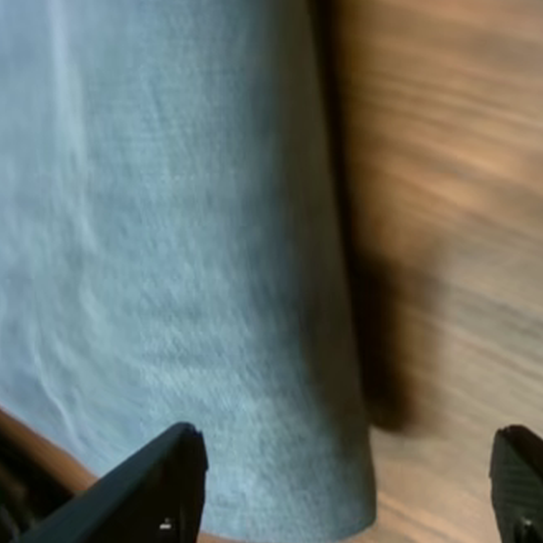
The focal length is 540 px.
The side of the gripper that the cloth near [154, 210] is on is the left.
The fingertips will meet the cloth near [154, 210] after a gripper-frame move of 5.5 cm to the left, 2.0 cm up and 7.1 cm forward.
